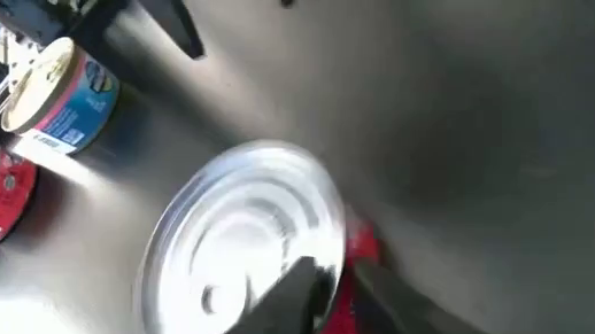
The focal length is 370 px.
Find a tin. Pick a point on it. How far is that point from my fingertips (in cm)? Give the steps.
Where the fingertips would meet: pixel (337, 275), depth: about 11.0 cm
Tin: pixel (61, 103), depth: about 27.1 cm
Forward = object depth - fingertip depth = 27.1 - 11.0 = 16.1 cm
Right of the fingertips: about -18.7 cm
Down from the fingertips: about -9.8 cm
Total distance = sqrt(forward^2 + right^2 + down^2) = sqrt(16.1^2 + (-18.7)^2 + (-9.8)^2) = 26.6 cm
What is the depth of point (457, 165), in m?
0.13
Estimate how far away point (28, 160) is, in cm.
33.5
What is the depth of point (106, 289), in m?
0.20
